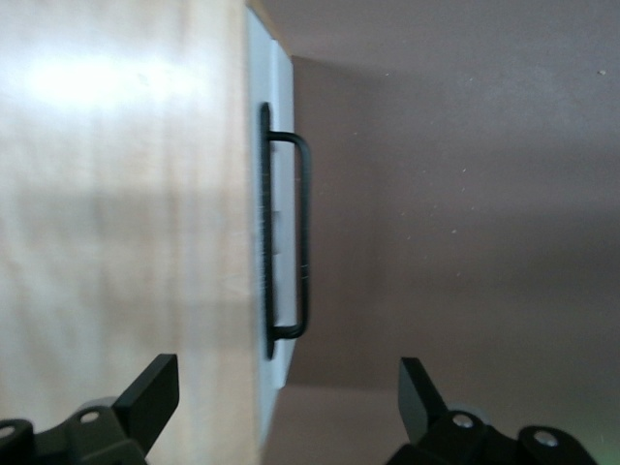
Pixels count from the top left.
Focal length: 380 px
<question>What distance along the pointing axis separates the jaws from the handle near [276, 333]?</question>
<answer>Estimated 13.1 centimetres.</answer>
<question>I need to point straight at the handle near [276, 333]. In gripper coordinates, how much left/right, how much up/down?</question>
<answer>It's 1.9 centimetres left and 2.6 centimetres down.</answer>
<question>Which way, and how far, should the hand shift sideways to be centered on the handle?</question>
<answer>My estimate is 1.9 centimetres left.</answer>
